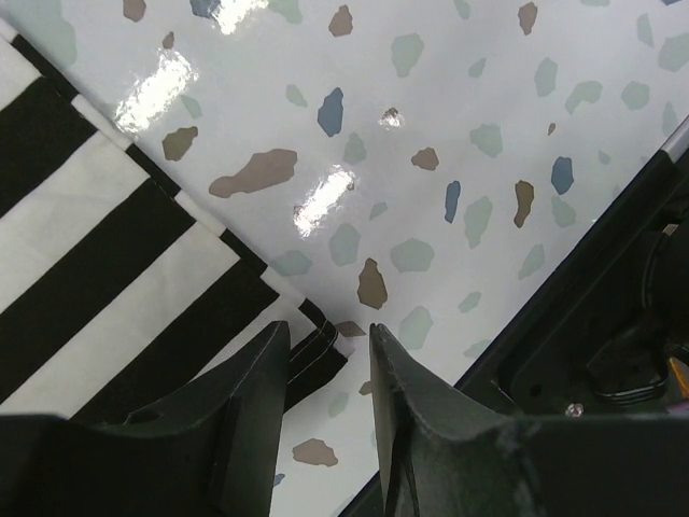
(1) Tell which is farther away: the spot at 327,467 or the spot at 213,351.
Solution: the spot at 327,467
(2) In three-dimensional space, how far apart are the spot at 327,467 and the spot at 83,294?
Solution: 0.117 m
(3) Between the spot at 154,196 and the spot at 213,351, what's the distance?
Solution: 0.058 m
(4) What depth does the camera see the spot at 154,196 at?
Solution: 0.134 m
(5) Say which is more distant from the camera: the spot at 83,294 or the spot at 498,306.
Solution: the spot at 498,306
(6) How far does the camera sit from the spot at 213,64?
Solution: 0.131 m
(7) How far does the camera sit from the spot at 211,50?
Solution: 0.130 m
